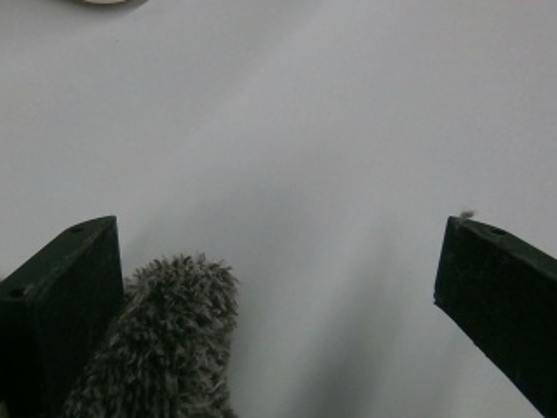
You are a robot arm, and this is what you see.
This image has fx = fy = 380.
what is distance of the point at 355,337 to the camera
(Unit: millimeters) 133 millimeters
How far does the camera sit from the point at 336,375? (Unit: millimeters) 126 millimeters
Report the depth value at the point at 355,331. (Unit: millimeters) 134 millimeters
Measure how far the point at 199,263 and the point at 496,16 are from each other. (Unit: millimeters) 233 millimeters
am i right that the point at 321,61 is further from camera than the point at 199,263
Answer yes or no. Yes
